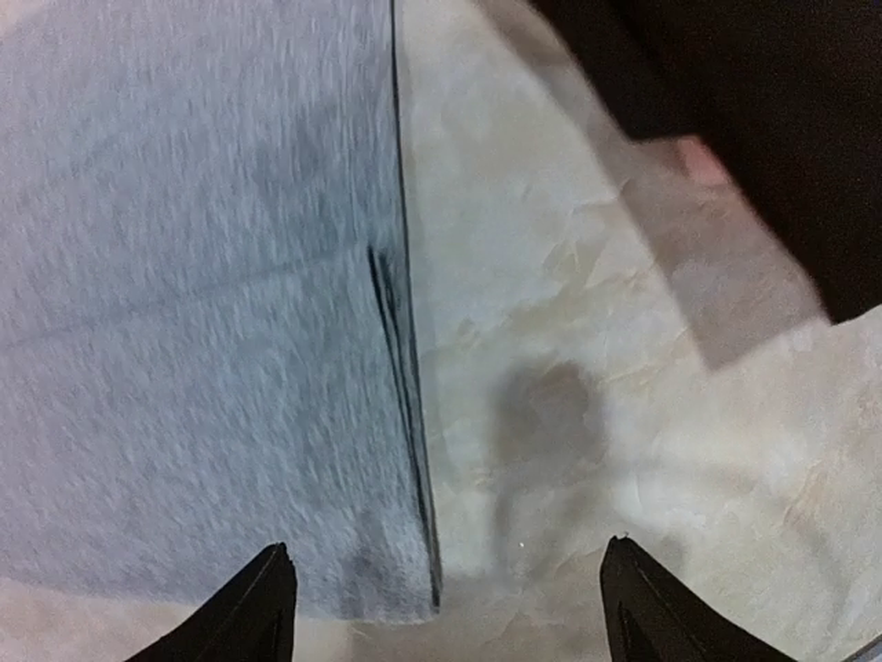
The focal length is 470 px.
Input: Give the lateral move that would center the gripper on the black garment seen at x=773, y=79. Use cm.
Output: 5.9 to the right
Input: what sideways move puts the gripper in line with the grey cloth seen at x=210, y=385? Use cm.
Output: 8.3 to the left
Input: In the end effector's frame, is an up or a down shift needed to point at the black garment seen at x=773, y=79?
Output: up
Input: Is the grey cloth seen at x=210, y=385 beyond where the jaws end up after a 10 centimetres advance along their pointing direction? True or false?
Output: false
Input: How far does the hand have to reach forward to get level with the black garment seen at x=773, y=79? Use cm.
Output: 1.3
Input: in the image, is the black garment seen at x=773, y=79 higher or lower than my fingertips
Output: higher
